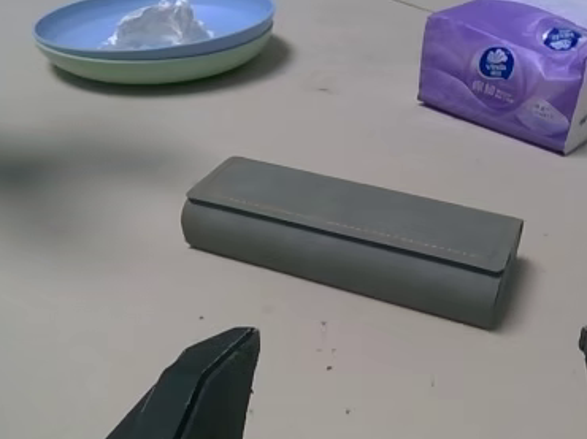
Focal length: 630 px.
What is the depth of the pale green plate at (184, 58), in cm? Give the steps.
Physical size: about 14.5 cm
Endpoints: (55, 66), (255, 55)
Size in pixels = sqrt((255 - 55)^2 + (66 - 55)^2) = 200 px
Distance from the camera = focal length * physical size / size in pixels = 630 * 14.5 / 200 = 45.7 cm
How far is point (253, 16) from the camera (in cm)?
53.6
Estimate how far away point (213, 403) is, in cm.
9.9
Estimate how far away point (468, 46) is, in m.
0.399
